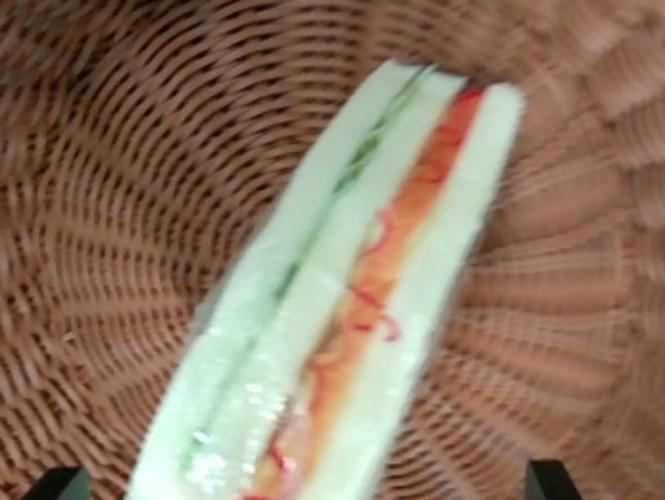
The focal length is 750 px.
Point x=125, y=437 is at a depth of 30 cm.
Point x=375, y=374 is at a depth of 19 cm.
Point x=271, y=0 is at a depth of 25 cm.
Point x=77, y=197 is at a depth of 28 cm.
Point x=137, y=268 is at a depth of 28 cm.
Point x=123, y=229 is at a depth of 28 cm.
